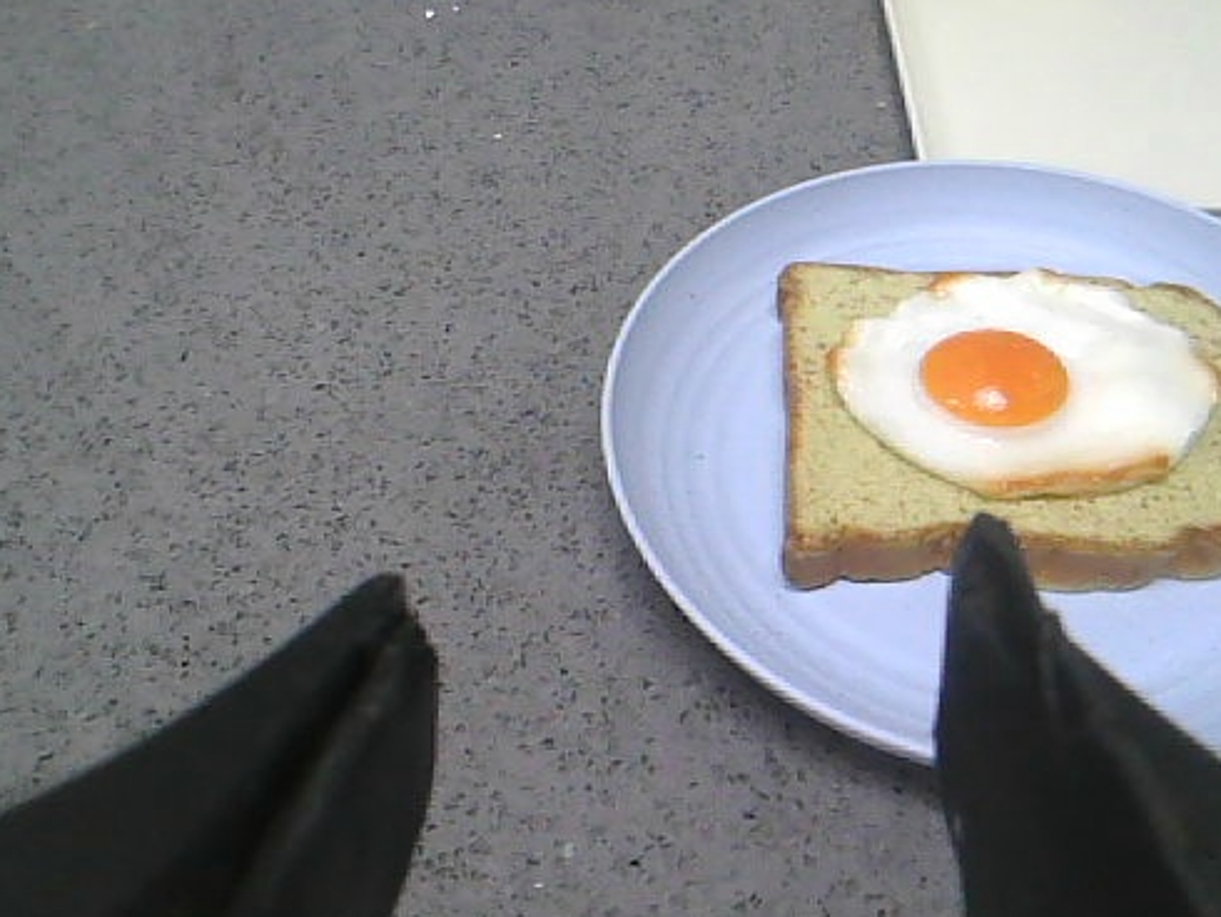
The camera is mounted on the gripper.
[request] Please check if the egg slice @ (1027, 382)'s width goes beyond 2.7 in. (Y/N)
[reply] Y
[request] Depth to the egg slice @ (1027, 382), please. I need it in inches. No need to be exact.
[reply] Its depth is about 13 in.
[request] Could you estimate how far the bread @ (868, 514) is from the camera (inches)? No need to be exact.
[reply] It's roughly 13 in from the lens.
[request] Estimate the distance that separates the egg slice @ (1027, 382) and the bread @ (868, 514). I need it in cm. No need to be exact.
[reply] It comes to 6 cm.
